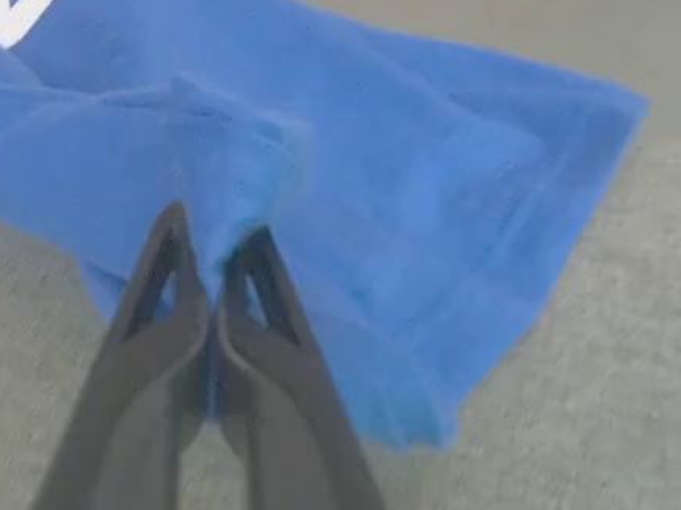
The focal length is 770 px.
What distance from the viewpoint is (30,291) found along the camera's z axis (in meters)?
0.191

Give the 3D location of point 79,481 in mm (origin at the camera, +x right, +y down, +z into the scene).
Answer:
(-22, 19, 64)

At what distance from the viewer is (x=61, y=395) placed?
7.06 inches

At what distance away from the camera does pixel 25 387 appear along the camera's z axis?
18.0 centimetres

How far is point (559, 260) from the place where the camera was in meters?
0.189

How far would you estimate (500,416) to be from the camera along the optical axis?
17.9 centimetres

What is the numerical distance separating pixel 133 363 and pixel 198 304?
13mm

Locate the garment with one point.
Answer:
[121, 63]

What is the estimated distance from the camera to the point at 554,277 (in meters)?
0.188

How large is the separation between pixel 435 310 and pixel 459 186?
3.0cm

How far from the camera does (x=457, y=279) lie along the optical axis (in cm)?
18.2

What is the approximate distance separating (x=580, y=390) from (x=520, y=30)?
51.0 cm

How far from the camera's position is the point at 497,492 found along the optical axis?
0.566ft

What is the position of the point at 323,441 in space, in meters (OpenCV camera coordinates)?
(-0.002, 0.017, 0.073)

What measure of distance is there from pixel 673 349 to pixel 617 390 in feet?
0.053
